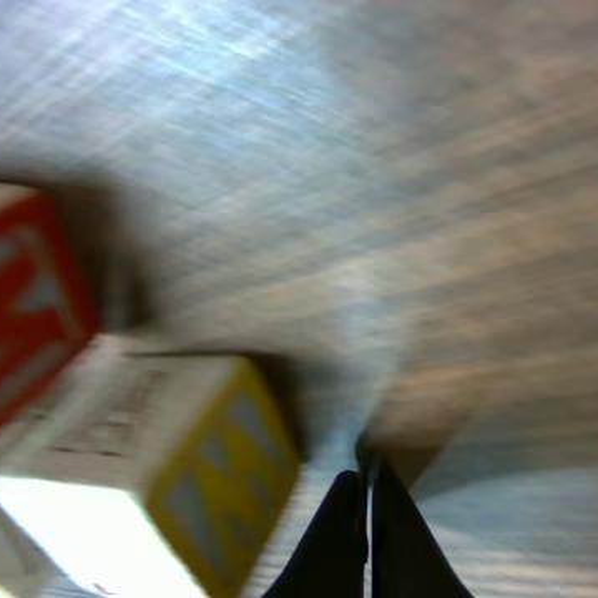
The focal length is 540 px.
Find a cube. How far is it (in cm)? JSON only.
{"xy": [143, 489], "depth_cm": 6.8}
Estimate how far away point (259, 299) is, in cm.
8.1
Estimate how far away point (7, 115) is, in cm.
7.6
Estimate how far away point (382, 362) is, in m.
0.080
